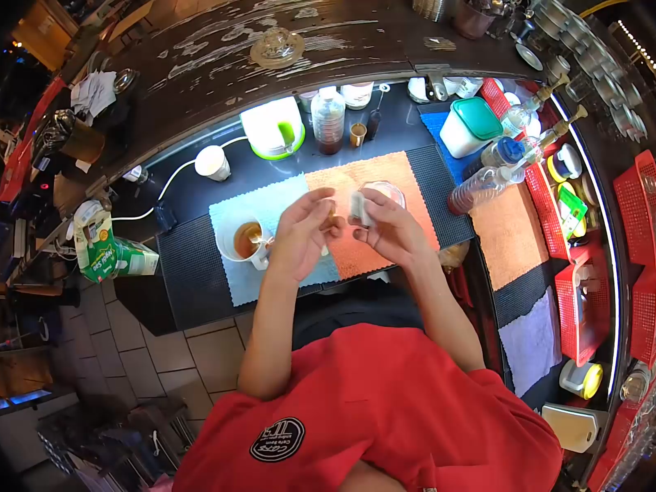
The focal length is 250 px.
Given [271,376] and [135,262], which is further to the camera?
[135,262]

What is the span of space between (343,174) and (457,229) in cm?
35.1

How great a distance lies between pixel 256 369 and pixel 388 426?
0.220m

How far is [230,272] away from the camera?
2.071 feet

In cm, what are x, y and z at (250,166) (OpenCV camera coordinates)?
(-23.6, -24.4, 71.8)

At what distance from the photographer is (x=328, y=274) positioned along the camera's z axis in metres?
0.621

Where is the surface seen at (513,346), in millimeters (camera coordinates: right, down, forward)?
(589, 320, 592)

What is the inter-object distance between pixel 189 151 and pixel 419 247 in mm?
829

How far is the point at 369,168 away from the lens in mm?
651

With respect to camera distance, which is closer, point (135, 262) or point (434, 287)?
point (434, 287)

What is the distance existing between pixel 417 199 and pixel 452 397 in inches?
20.39

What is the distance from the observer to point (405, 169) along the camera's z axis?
2.161ft

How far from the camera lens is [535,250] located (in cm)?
62.6

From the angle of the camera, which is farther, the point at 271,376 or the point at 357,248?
the point at 357,248

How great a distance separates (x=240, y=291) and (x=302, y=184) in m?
0.322

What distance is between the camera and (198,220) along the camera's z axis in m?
0.652

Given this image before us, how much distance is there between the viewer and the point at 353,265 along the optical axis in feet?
2.044

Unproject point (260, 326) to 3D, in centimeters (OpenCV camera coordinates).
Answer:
(-9.7, 11.5, 34.2)

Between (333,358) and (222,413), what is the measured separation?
0.608 feet

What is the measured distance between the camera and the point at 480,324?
852mm

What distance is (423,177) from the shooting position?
25.88 inches
